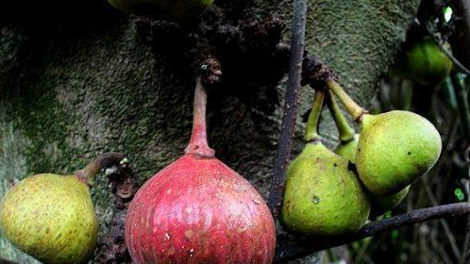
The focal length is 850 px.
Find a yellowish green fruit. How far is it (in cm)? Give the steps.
Location: (51, 220)
Edges: (12, 188), (91, 255)
Size in the image = √((91 − 12)² + (255 − 188)²) = 104 px
Physical size ≈ 3.4 cm
Distance = focal length × physical size / size in the image = 850 × 3.4 / 104 = 27.8 cm
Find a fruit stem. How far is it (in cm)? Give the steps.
Location: (199, 125)
Edges: (199, 77), (199, 156)
Size in the image = 156 − 77 = 79 px
Physical size ≈ 2.7 cm
Distance = focal length × physical size / size in the image = 850 × 2.7 / 79 = 29.1 cm
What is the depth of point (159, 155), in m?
0.34
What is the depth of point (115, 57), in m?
0.32
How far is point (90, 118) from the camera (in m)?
0.33
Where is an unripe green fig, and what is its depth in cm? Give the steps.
Location: (323, 189)
Edges: (317, 91), (330, 235)
Size in the image = √((330 − 317)² + (235 − 91)²) = 145 px
Physical size ≈ 4.9 cm
Distance = focal length × physical size / size in the image = 850 × 4.9 / 145 = 28.7 cm
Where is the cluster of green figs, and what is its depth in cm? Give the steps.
Location: (355, 168)
Edges: (283, 221), (423, 117)
Size in the image = √((423 − 283)² + (221 − 117)²) = 174 px
Physical size ≈ 5.9 cm
Distance = focal length × physical size / size in the image = 850 × 5.9 / 174 = 28.8 cm
